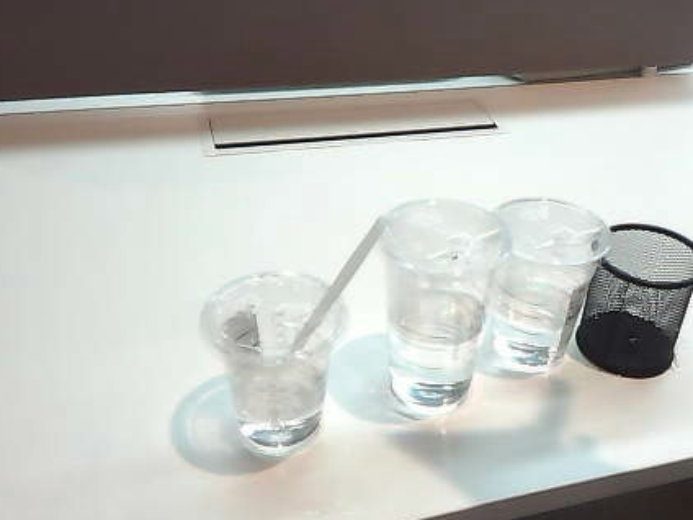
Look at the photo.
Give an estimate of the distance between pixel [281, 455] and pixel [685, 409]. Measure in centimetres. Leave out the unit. 31.9
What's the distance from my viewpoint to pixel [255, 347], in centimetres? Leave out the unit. 51.6
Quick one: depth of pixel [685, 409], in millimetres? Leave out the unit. 572
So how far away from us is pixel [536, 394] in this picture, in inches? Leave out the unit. 23.1
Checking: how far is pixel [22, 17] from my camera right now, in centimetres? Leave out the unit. 92.5
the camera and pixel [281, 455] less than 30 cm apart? No
